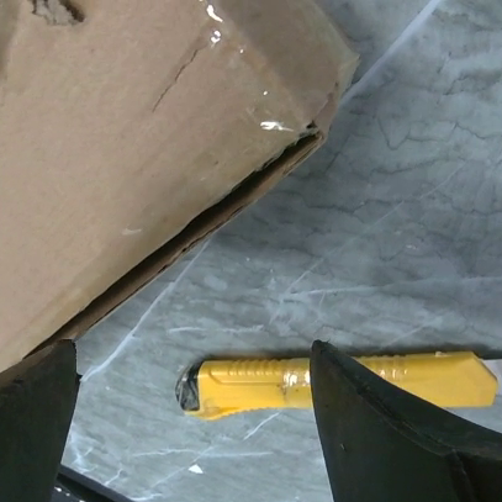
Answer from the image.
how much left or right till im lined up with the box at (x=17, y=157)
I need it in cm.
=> left 4.0 cm
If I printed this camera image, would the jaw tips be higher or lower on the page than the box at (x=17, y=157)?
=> lower
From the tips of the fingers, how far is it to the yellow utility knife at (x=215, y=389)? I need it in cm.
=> 6.3 cm
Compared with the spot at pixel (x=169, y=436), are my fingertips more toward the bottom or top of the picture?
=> top
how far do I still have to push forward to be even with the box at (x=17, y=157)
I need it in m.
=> 0.015 m
